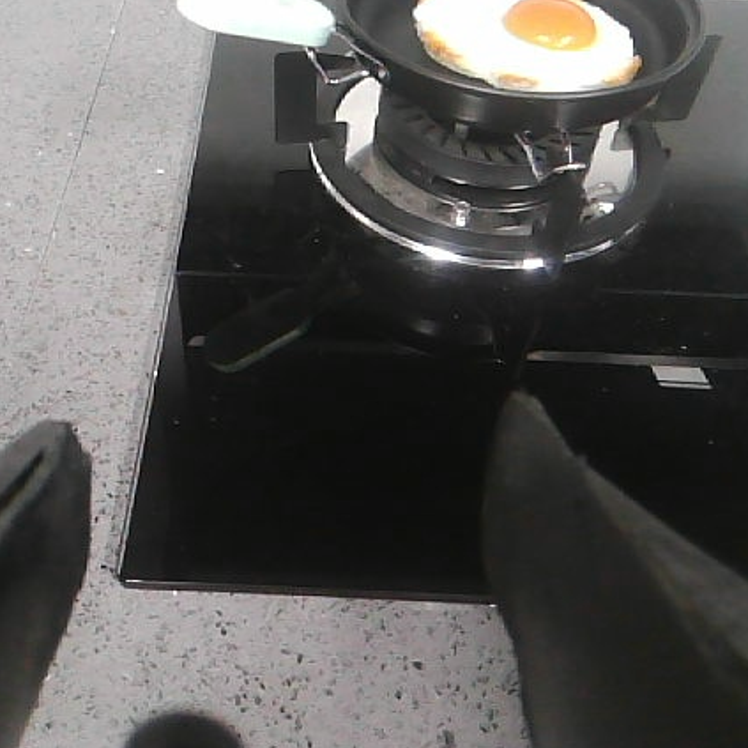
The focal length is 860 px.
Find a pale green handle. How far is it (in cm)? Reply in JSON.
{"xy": [223, 4], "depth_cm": 32.6}
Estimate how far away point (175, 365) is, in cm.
35.6
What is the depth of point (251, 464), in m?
0.33
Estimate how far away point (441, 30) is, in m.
0.39
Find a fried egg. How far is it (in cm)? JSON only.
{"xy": [506, 30], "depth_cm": 39.5}
